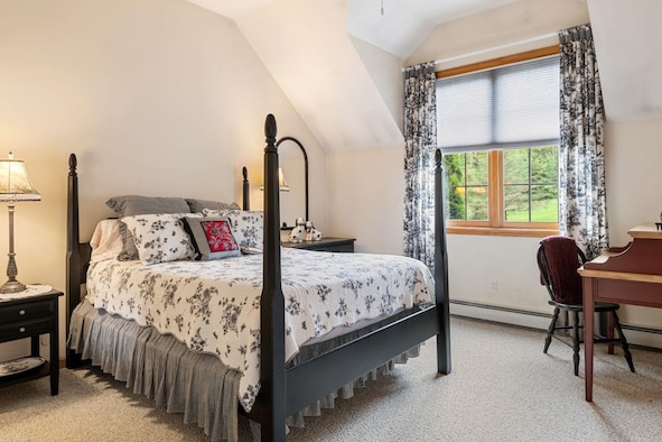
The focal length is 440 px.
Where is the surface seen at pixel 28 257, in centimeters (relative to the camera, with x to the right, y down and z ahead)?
(-204, 25, 291)

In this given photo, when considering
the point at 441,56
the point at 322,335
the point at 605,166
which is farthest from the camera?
the point at 441,56

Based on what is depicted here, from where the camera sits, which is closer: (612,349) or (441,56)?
(612,349)

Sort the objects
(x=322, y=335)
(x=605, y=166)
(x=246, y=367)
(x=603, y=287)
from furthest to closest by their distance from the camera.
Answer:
(x=605, y=166), (x=603, y=287), (x=322, y=335), (x=246, y=367)

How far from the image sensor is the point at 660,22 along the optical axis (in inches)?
111

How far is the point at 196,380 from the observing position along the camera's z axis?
79.6 inches

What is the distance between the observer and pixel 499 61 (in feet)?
13.1

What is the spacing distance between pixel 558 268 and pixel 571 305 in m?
0.29

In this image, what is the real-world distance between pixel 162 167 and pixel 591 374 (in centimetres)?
335

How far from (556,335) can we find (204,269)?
9.61 ft

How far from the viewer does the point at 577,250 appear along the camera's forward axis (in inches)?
130

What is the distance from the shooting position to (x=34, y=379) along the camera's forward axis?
254 centimetres

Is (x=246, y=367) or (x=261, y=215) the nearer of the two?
(x=246, y=367)

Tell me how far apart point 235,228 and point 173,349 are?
1.32 m

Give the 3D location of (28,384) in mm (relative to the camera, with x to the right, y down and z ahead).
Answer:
(-1913, 1030, 2747)

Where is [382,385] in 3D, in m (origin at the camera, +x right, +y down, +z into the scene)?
(0.32, 1.03, 2.76)

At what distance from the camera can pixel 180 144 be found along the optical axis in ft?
12.3

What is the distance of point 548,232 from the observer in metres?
3.85

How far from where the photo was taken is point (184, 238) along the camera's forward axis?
298 cm

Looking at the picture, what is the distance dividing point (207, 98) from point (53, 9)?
131 cm

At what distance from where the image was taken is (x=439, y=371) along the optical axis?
295 cm

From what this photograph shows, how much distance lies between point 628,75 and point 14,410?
4.51 metres

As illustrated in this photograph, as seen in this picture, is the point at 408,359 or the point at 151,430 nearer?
the point at 151,430
